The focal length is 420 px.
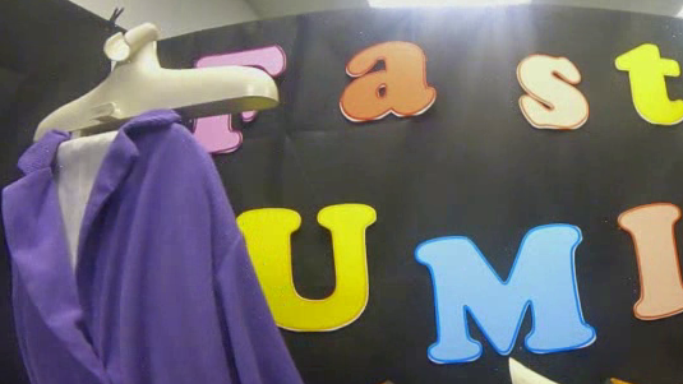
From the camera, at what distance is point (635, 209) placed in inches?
28.72

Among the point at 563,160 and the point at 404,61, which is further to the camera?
the point at 404,61

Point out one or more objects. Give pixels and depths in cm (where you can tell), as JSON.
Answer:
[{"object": "purple shirt", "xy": [150, 309], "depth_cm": 32.2}, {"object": "cream hanger", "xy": [150, 89]}]

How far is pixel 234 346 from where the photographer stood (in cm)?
32.0

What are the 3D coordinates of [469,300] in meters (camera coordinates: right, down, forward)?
(0.244, 0.249, 0.778)

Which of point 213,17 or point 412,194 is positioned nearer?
point 412,194

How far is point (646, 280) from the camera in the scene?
2.252ft

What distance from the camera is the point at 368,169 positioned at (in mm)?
911

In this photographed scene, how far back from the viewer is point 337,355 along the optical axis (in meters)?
0.818

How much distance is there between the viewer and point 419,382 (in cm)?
76.4

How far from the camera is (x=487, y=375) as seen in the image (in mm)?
731

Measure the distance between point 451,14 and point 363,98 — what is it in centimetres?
35.4

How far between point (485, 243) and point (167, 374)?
673 millimetres

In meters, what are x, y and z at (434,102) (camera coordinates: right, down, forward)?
(0.201, -0.234, 0.916)

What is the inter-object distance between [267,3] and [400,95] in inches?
119.57

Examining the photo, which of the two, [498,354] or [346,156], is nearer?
[498,354]

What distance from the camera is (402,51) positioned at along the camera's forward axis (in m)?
0.974

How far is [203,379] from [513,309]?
648mm
